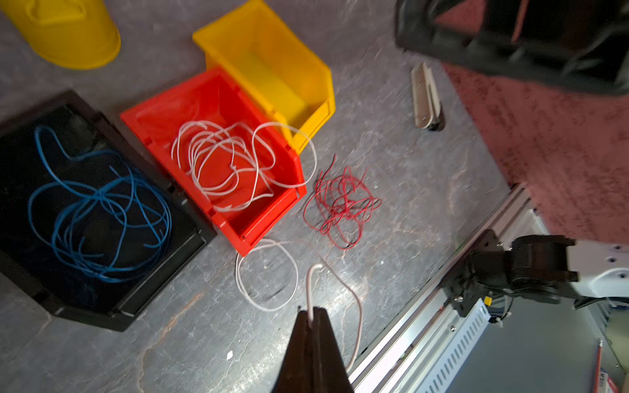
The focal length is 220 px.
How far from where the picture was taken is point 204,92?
10.50 inches

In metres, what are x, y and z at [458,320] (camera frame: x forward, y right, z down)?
(0.401, 0.266, 0.213)

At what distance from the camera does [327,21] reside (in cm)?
46.5

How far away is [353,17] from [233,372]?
65.2 centimetres

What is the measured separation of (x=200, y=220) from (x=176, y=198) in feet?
0.114

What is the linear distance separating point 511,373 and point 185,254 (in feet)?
1.989

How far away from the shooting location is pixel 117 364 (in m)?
0.228

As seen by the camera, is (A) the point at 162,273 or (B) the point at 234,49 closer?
(A) the point at 162,273

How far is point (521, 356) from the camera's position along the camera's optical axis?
1.441 ft

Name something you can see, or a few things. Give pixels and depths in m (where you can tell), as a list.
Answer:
- whitish-grey cable (308, 283)
- black bin (84, 317): 0.181 m
- red bin (261, 231): 0.281 m
- red cables (340, 204)

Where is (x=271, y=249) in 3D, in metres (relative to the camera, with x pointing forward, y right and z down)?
(0.313, -0.058, 0.073)

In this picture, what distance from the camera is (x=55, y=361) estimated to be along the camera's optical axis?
0.213 meters

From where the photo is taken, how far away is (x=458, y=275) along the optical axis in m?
0.420

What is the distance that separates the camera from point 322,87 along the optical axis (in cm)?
34.5

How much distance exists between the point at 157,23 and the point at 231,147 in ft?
0.683

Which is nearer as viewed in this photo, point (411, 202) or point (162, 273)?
point (162, 273)

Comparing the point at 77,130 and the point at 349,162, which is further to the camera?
the point at 349,162

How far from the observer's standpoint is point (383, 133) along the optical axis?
0.449 meters
